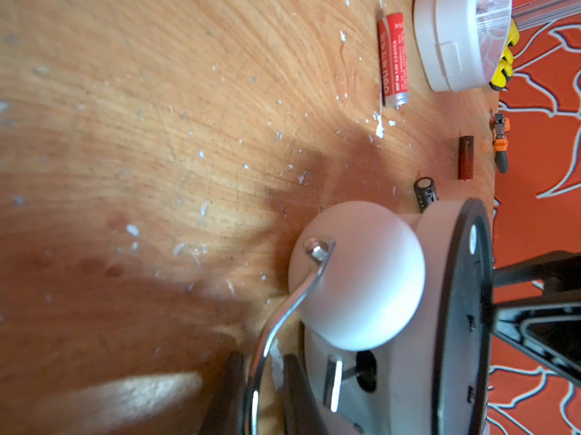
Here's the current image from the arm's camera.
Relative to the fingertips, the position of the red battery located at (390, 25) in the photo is higher.
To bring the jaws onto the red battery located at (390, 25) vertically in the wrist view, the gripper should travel 10.5 centimeters up.
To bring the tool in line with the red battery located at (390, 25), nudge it right.
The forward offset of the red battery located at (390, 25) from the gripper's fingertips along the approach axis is 12.8 centimeters.
